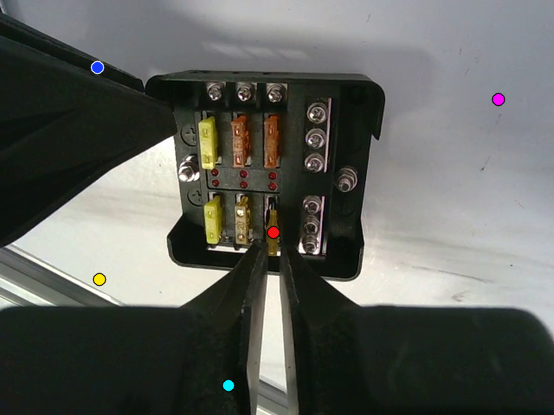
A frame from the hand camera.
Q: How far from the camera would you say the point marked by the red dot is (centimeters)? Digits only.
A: 14.6
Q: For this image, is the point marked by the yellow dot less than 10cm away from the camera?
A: no
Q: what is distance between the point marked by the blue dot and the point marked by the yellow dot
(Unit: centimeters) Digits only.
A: 14.8
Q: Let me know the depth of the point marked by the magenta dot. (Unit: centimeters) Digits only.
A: 14.2
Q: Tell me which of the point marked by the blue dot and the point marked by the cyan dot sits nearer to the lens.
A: point marked by the cyan dot
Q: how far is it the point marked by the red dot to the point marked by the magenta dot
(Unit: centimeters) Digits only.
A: 11.0
